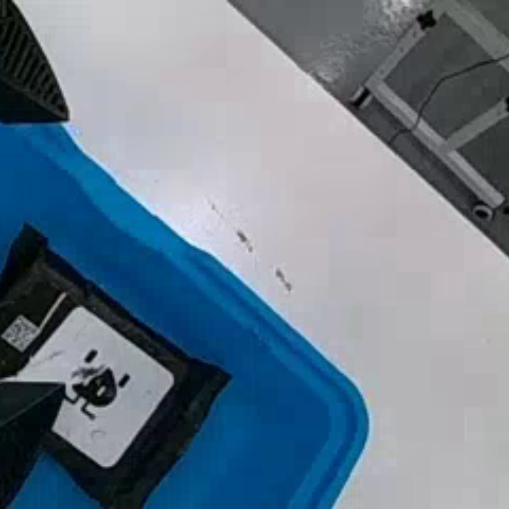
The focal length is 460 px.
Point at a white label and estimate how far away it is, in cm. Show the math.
Position in the image: (117, 382)
Edge pixels: (40, 348), (144, 425)
Apparent size = sqrt((144 - 40)^2 + (425 - 348)^2) = 129 px
Actual size ≈ 6.5 cm
Distance from the camera = focal length * actual size / apparent size = 460 * 6.5 / 129 = 23.2 cm
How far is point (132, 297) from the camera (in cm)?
27.0
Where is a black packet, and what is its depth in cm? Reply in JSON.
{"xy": [39, 293], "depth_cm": 23.2}
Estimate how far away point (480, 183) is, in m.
1.26
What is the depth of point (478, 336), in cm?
33.9
